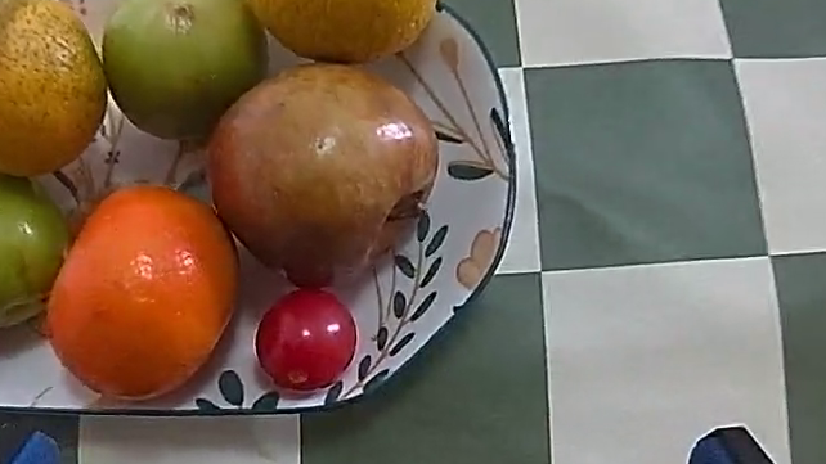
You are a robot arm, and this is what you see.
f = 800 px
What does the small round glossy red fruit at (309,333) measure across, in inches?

Close to 1.1 in.

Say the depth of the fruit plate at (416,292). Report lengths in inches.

That's 9.4 in.

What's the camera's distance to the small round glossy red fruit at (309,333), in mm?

216 mm.

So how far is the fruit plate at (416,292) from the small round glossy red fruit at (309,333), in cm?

Roughly 4.0 cm in a straight line.

